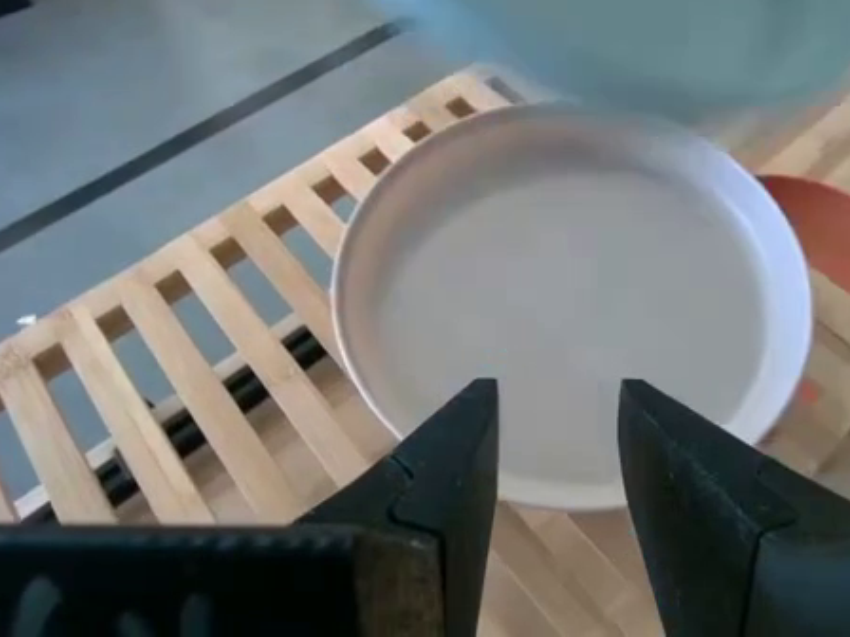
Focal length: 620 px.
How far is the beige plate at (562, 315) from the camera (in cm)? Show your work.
True size ≈ 18.3 cm
Opposite edges: (374, 184), (777, 420)
Apparent size = √((777 - 374)² + (420 - 184)²) = 467 px
Distance = focal length · true size / apparent size = 620 · 18.3 / 467 = 24.3 cm
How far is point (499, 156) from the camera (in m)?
0.281
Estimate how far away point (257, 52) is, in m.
1.897
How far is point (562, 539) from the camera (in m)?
0.211
